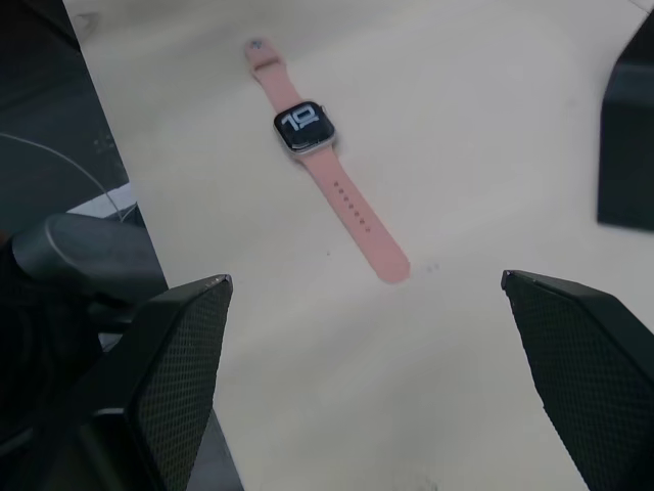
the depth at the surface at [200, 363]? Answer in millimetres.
79 mm
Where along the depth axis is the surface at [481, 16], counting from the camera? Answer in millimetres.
314 mm
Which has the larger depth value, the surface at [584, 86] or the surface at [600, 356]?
the surface at [584, 86]
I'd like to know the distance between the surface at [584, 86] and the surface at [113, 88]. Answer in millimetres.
350 mm
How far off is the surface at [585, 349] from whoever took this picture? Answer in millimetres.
71 mm
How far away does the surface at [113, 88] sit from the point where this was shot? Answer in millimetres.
313 mm
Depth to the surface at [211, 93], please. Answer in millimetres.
299 mm
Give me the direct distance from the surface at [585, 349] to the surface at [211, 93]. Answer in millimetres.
296 mm
